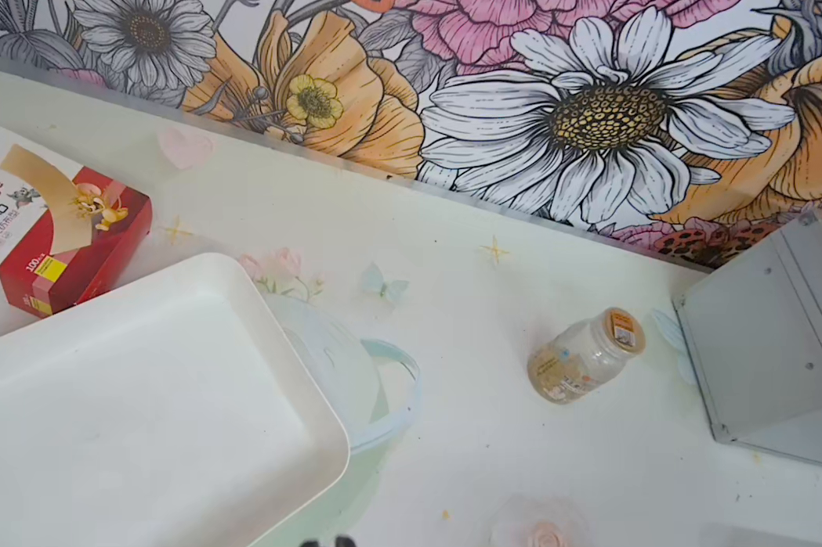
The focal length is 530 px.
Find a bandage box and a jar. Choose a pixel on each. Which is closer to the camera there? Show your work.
Bandage box: at (27, 225), depth ≈ 37.4 cm
Jar: at (585, 356), depth ≈ 43.7 cm
Depths: 37.4 < 43.7
Answer: bandage box
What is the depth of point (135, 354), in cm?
39.1
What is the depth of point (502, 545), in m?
0.403
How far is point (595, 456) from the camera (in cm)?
47.0
